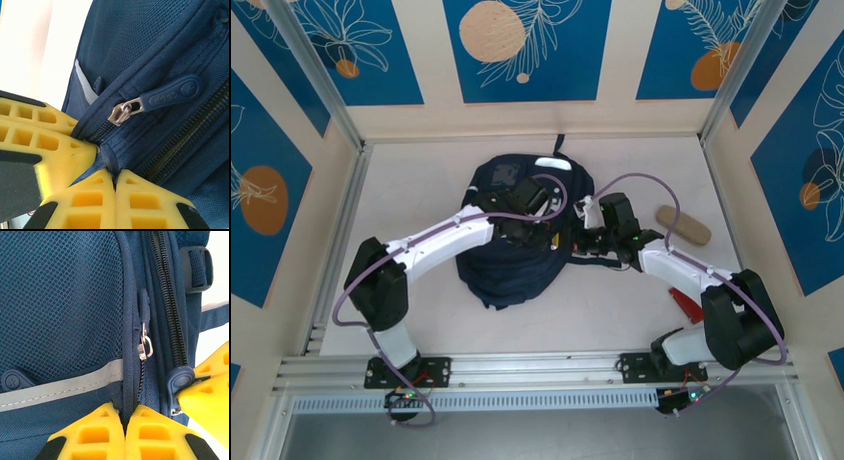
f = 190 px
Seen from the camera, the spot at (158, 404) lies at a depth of 108 mm.
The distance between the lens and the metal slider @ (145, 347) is 100 mm.
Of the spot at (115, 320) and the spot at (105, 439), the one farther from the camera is the spot at (115, 320).
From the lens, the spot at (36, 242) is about 115 mm away.
